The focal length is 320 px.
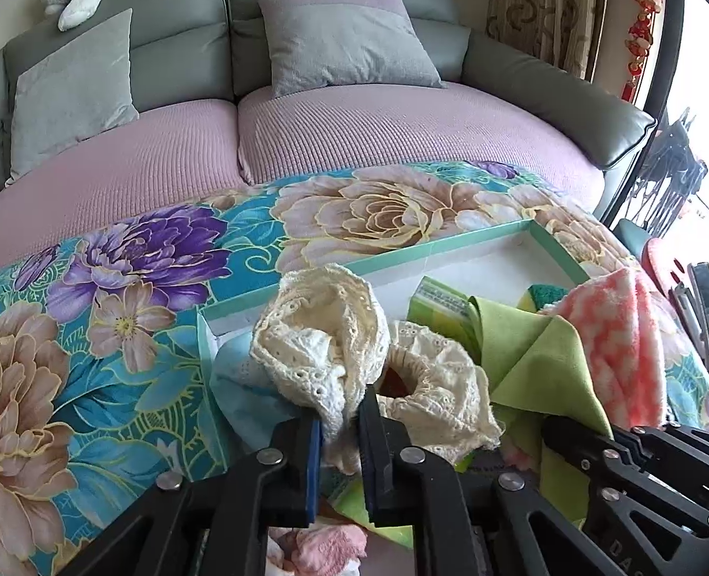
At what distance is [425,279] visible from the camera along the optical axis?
180mm

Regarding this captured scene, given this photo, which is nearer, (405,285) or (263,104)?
(405,285)

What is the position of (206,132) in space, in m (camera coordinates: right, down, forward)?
(-0.254, -0.280, 0.479)

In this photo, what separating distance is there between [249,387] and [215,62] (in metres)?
0.882

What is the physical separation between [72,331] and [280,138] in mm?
382

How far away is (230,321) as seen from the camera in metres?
0.196

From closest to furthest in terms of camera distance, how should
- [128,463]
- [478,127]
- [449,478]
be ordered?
[449,478] < [128,463] < [478,127]

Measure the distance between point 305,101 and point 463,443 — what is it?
611 millimetres

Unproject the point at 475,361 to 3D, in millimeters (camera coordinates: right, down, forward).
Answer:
(63, 37, 156)

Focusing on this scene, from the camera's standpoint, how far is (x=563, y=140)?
1.897 feet

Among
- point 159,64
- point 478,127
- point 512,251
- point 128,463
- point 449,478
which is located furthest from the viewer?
point 159,64

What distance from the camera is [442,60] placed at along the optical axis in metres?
0.812

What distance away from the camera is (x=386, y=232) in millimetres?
282

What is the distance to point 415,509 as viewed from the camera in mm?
62

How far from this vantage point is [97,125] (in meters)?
0.479

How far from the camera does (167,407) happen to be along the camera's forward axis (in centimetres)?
16.8

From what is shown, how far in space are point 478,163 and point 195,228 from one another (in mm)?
370

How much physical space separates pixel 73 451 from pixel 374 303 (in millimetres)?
219

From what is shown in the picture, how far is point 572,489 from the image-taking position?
0.355 feet

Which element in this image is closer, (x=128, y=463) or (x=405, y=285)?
(x=128, y=463)

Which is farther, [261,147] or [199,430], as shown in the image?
[261,147]

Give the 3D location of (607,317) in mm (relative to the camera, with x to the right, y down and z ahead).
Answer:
(137, 13, 135)

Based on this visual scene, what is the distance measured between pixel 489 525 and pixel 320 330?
0.089m
